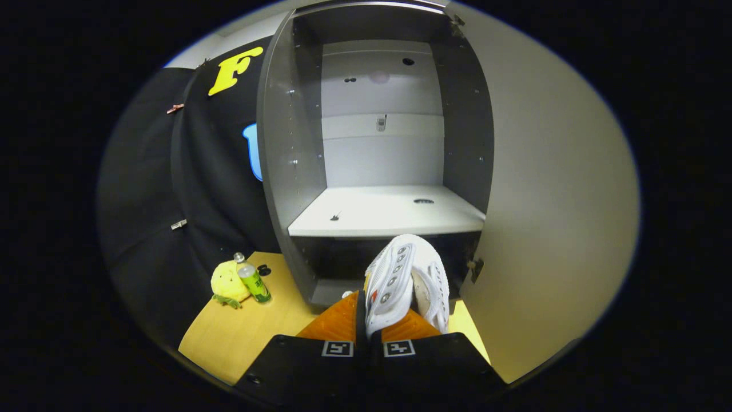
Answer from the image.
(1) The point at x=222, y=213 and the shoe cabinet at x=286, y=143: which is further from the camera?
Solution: point at x=222, y=213
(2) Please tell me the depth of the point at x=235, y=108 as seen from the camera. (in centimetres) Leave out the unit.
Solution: 48.0
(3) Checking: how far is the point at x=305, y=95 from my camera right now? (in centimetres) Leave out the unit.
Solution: 33.1
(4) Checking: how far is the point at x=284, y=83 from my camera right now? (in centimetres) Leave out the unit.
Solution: 23.0
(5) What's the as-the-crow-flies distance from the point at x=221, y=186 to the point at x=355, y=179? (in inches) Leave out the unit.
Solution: 22.4
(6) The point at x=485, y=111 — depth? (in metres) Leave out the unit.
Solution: 0.230
